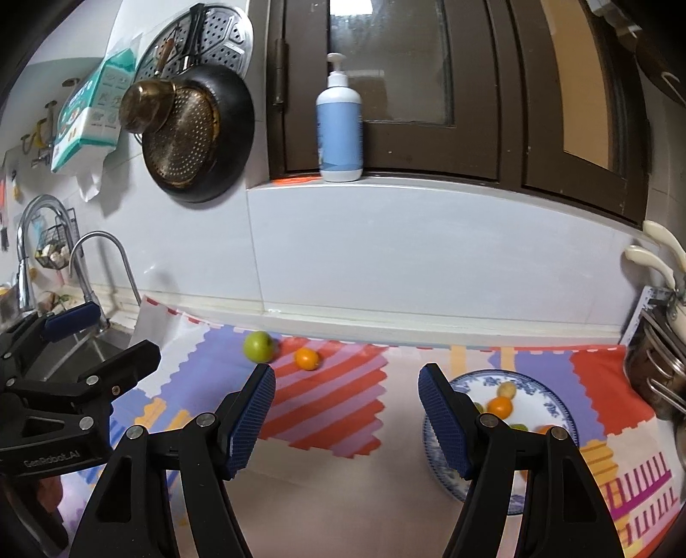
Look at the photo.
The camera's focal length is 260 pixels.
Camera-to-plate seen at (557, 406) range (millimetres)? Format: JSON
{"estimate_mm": 249}
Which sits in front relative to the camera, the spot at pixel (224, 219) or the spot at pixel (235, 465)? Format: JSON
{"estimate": "spot at pixel (235, 465)"}
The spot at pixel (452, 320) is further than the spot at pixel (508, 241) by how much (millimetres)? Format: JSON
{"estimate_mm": 72}
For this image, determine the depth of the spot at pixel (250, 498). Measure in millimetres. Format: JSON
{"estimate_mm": 193}
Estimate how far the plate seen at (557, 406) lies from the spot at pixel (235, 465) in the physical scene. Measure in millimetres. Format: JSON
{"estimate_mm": 383}
